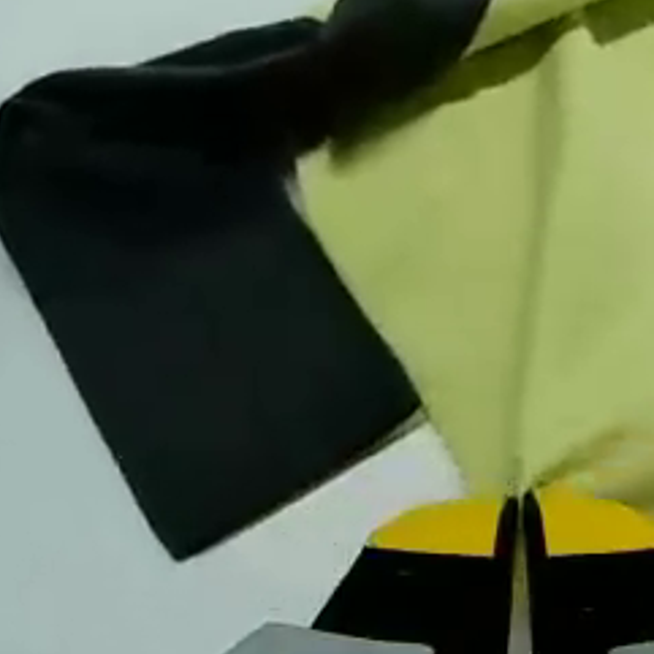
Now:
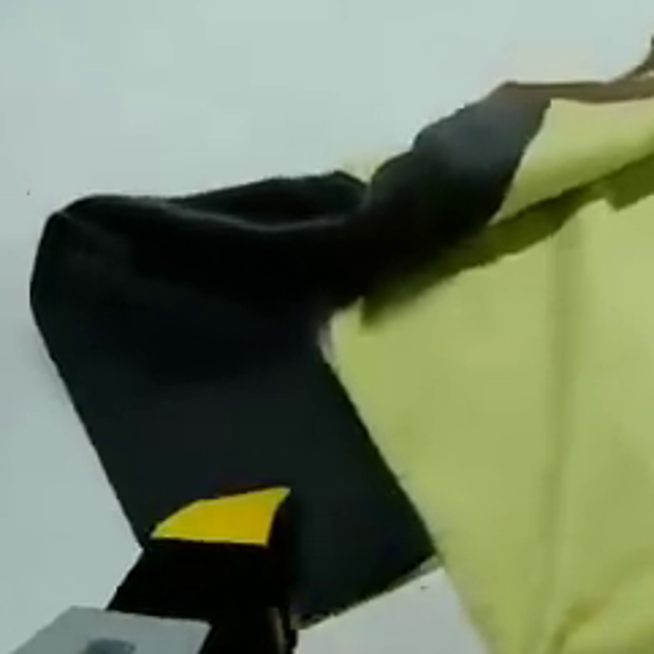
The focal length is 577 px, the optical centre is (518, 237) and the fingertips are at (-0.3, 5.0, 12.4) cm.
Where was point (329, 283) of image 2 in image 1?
[294, 125]
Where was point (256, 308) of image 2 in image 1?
[217, 159]
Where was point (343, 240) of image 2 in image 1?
[305, 71]
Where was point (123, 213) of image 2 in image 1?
[77, 84]
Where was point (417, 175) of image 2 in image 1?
[383, 6]
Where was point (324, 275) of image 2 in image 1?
[287, 116]
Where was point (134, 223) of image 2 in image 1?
[88, 93]
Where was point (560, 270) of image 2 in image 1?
[541, 101]
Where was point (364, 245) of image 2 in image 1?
[328, 81]
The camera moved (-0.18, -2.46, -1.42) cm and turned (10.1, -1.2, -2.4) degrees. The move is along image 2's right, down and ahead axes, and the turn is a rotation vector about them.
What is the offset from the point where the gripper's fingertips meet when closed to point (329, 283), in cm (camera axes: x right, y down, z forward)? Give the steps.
Same point in image 1: (294, 125)
Lens distortion: too large to triangulate
Depth by eye ≈ 19.6 cm
Right of the camera ≈ -6.7 cm
Down from the camera ≈ 1.6 cm
Offset = (right, down, depth) − fingertips = (-6.7, 1.6, 19.6) − (-0.3, 5.0, 12.4) = (-6.4, -3.4, 7.2) cm
Would the fingertips close on that exact spot? no
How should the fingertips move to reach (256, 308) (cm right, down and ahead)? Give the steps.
Same point in image 1: (217, 159)
Lens distortion: too large to triangulate
Depth by eye ≈ 19.6 cm
Right of the camera ≈ -9.7 cm
Down from the camera ≈ 2.6 cm
Offset = (right, down, depth) − fingertips = (-9.7, 2.6, 19.6) − (-0.3, 5.0, 12.4) = (-9.4, -2.4, 7.2) cm
Would the fingertips close on that exact spot? no
